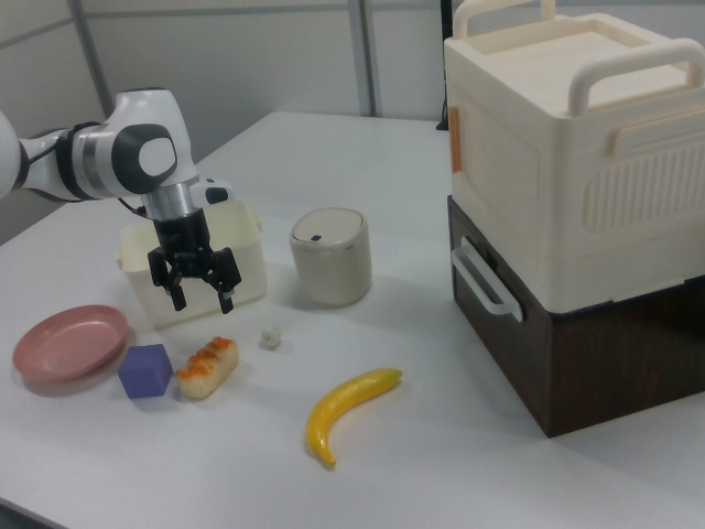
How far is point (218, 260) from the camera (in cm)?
98.7
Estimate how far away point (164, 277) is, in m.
1.071
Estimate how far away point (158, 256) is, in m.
1.044
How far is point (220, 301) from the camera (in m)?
1.023
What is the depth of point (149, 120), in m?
0.888
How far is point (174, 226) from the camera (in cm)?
96.7
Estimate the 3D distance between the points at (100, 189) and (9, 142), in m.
0.199
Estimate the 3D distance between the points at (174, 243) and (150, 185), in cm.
12.3
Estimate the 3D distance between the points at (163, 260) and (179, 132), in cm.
21.6
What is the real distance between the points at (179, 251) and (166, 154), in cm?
15.8
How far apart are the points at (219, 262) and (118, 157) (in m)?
0.225
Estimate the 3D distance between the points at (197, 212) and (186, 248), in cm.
6.0
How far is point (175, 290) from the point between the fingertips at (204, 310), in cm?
5.6
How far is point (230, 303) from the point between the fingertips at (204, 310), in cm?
5.6
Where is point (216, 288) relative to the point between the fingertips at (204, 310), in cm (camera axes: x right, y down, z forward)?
2.9, -3.7, -4.8
